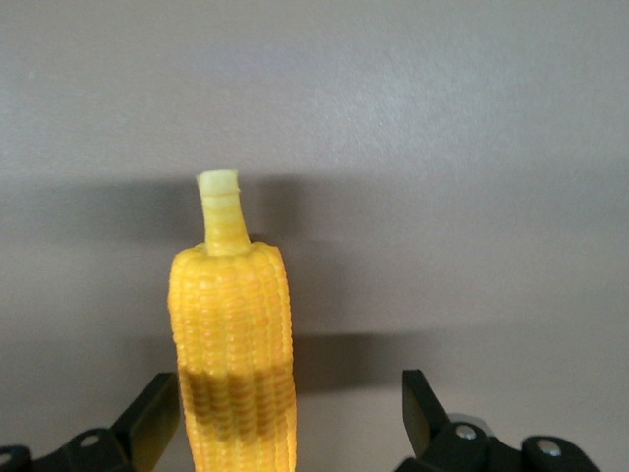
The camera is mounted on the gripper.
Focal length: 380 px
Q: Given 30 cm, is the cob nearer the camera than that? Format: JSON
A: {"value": true}
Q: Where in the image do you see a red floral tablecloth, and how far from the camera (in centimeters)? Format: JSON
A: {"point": null, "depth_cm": null}
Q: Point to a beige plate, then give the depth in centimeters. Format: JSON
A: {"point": null, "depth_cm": null}
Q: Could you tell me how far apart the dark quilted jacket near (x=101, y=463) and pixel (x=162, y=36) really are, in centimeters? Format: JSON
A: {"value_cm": null}
